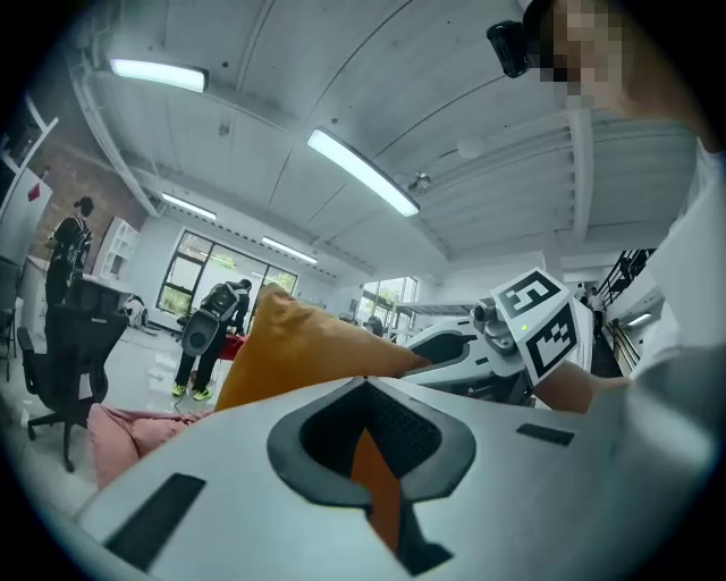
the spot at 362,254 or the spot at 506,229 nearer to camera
the spot at 506,229
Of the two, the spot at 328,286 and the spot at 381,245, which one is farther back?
the spot at 328,286
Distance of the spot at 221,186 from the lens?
2.11m
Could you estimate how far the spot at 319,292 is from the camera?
5.28m
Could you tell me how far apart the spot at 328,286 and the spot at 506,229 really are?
4.80m
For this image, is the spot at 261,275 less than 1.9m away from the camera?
no
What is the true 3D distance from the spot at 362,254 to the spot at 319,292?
2.30m
